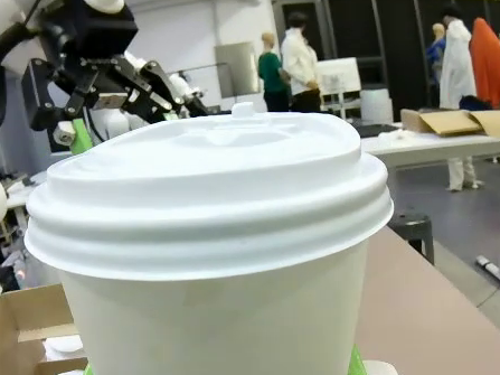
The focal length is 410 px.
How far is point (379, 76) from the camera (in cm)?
565.0
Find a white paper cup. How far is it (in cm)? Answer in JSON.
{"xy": [204, 240], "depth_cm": 6.3}
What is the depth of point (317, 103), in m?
3.820
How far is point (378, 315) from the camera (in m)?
0.489
